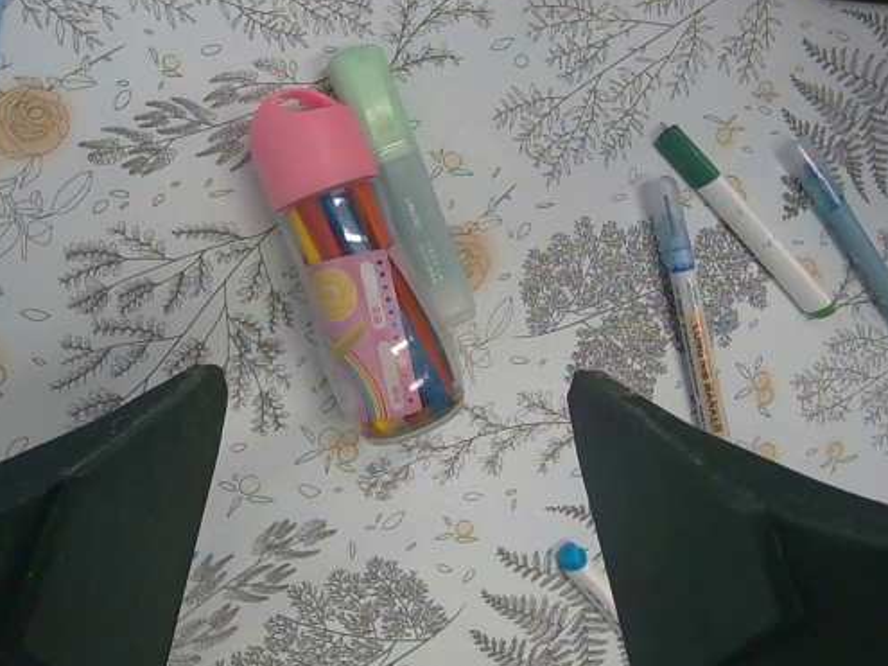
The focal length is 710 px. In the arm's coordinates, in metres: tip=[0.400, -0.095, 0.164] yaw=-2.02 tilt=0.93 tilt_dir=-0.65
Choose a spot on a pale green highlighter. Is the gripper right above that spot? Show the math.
Pale green highlighter: at (357, 72)
Where the gripper would land: (319, 354)
Gap right in the picture ≈ 0.015 m
Gap up in the picture ≈ 0.109 m
Picture right, in the arm's axes = (cos(yaw), sin(yaw)) = (cos(-2.02), sin(-2.02)) = (-0.434, -0.901)
Picture up, in the arm's axes = (-sin(yaw), cos(yaw)) = (0.901, -0.434)
Move = gap right × picture right + gap up × picture up = 0.015 × (-0.434, -0.901) + 0.109 × (0.901, -0.434) = (0.092, -0.061) m
Goal = tip + move = (0.400, -0.095) + (0.092, -0.061) = (0.492, -0.156) m
Distance to move = √(0.092² + (-0.061)²) = 0.110 m
Lined up (within 0.02 m)? 0.110 ≥ 0.02, so no
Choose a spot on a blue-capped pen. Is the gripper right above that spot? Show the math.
Blue-capped pen: at (800, 157)
Where the gripper would land: (319, 354)
Gap right in the picture ≈ 0.232 m
Gap up in the picture ≈ 0.091 m
Picture right, in the arm's axes = (cos(yaw), sin(yaw)) = (cos(-2.02), sin(-2.02)) = (-0.434, -0.901)
Picture up, in the arm's axes = (-sin(yaw), cos(yaw)) = (0.901, -0.434)
Move = gap right × picture right + gap up × picture up = 0.232 × (-0.434, -0.901) + 0.091 × (0.901, -0.434) = (-0.019, -0.249) m
Goal = tip + move = (0.400, -0.095) + (-0.019, -0.249) = (0.381, -0.344) m
Distance to move = √((-0.019)² + (-0.249)²) = 0.250 m
Lined up (within 0.02 m)? 0.250 ≥ 0.02, so no
